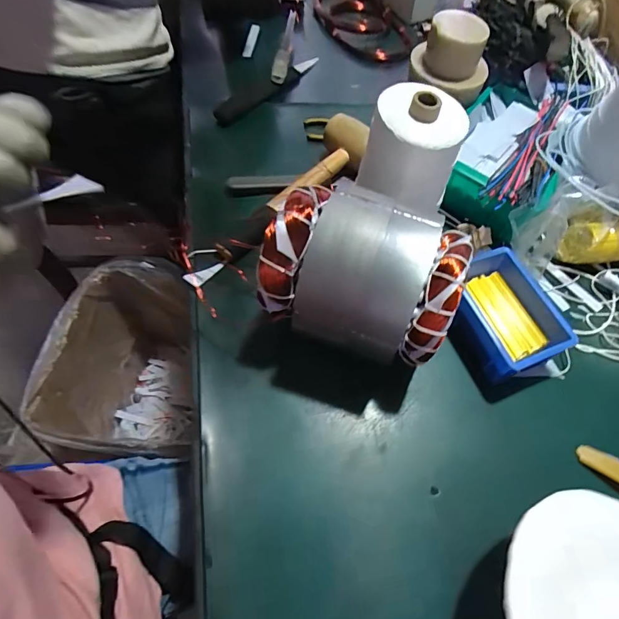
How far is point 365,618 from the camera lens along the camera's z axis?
0.974 ft

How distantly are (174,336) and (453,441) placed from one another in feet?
2.82

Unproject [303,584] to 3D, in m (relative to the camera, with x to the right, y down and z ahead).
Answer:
(-0.004, 0.251, 0.321)

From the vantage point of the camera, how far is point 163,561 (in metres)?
0.47

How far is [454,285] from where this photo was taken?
31.1cm

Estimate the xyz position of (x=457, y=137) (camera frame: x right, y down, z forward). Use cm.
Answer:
(15.3, -17.2, 38.7)

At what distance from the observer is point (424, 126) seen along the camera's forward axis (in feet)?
1.30

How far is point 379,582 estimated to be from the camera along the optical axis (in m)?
0.31

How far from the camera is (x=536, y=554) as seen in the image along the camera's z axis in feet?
0.81

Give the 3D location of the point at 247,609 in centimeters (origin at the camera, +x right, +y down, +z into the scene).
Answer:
(-5.3, 26.4, 31.3)

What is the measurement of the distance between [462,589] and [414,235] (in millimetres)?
316

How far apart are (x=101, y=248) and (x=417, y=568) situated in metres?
1.05

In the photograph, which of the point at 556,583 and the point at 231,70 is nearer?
the point at 556,583

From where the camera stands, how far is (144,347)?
105.1 cm

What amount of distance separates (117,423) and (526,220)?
944mm

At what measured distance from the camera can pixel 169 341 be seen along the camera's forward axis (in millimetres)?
1084

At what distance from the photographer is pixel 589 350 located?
0.44m

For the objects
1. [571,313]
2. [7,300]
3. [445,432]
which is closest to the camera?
[445,432]

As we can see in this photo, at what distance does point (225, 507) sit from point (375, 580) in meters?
0.16

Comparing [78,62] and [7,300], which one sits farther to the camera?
[7,300]

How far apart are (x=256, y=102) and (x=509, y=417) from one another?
594 millimetres

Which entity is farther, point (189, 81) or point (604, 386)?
point (189, 81)

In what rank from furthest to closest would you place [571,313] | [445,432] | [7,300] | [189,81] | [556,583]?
[7,300], [189,81], [571,313], [445,432], [556,583]
